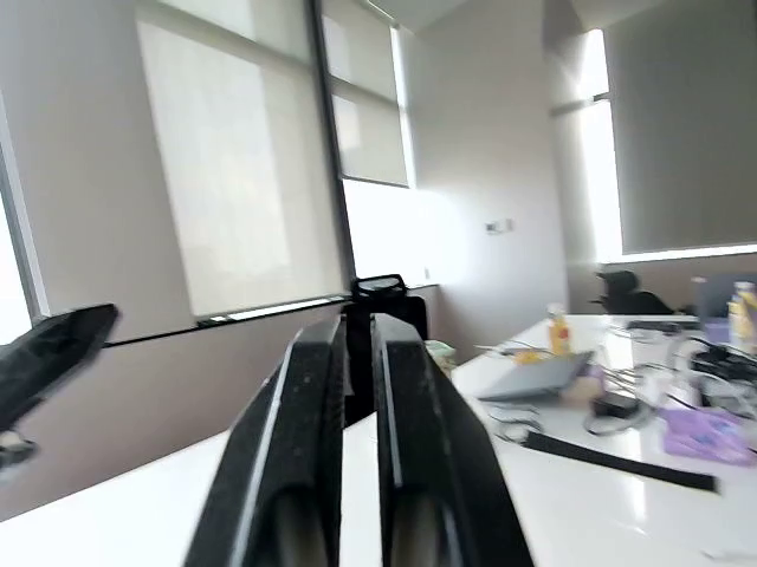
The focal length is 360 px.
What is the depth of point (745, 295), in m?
1.030
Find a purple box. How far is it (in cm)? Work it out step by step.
Position in the image: (706, 431)
Edges: (703, 460), (711, 410)
Apparent span = √((711 − 703)² + (460 − 410)²) = 51 px
Physical span ≈ 8.6 cm
Depth = focal length × physical span ÷ apparent span = 360 × 8.6 ÷ 51 = 60.7 cm
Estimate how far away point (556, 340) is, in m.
1.147
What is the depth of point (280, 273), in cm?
186.4
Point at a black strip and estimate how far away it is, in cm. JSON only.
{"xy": [621, 462], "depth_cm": 61.7}
